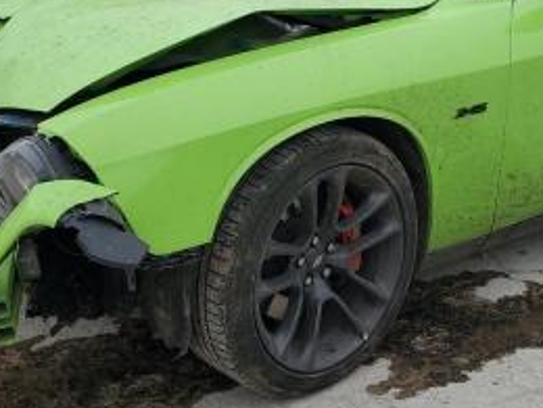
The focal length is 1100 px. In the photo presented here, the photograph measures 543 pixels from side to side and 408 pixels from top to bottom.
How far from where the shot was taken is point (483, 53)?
3388 mm

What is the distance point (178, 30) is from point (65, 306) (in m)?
0.80

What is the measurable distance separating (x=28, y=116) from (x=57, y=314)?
0.55 m

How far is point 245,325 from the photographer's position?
9.88ft

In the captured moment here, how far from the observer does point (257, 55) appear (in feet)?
10.0

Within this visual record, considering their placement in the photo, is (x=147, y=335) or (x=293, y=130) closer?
(x=293, y=130)

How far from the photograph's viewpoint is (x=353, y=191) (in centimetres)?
325

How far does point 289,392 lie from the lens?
3214 mm

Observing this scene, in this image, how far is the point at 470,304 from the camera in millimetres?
3863

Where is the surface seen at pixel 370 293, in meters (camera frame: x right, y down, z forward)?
(0.30, 0.27, 3.37)

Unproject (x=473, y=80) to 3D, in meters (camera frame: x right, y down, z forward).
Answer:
(0.63, -0.38, 3.36)

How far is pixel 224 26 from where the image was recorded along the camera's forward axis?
10.1ft

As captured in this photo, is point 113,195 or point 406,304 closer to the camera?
point 113,195

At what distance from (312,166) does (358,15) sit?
547 millimetres

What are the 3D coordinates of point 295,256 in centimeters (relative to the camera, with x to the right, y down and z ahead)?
(7, 15, 316)

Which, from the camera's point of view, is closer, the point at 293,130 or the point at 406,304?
the point at 293,130

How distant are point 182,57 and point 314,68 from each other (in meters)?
0.37

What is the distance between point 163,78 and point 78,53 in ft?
0.94

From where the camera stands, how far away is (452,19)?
338 centimetres

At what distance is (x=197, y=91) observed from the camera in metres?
2.89

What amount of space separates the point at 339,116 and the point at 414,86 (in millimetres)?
299
